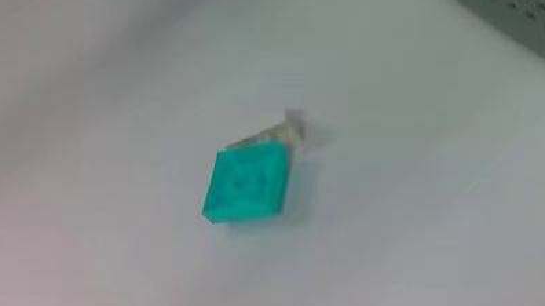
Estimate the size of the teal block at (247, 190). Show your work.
Physical size ≈ 3.2 cm
Edges: (247, 146), (247, 219)
Size in the image = 219 - 146 = 73 px
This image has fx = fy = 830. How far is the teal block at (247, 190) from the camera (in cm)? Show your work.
Depth = focal length · physical size / size in the image = 830 · 3.2 / 73 = 36.4 cm
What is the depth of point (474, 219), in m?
0.307
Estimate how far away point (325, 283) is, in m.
0.317
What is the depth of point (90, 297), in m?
0.368
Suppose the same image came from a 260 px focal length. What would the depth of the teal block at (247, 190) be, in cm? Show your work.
Depth = focal length · physical size / size in the image = 260 · 3.2 / 73 = 11.4 cm
